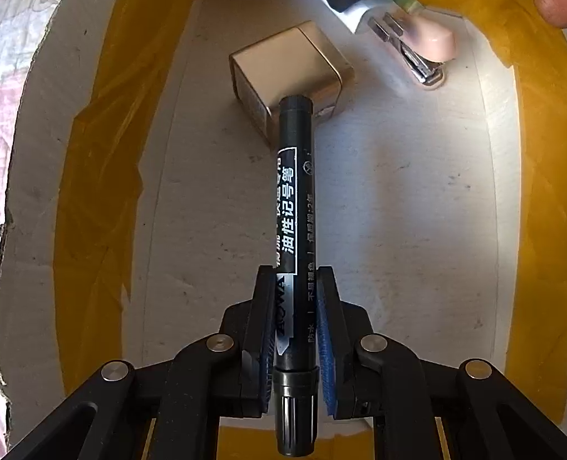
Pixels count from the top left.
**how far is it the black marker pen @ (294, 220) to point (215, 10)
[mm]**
Roughly 181mm.

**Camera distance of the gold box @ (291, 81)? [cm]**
It's roughly 15.2cm from the lens.

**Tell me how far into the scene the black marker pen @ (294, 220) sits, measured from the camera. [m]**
Somewhere near 0.116m.

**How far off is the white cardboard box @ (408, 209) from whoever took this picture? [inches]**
It's roughly 7.5in from the lens.

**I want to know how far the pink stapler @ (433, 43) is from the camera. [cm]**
Maybe 17.2cm.

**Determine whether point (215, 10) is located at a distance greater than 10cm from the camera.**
yes

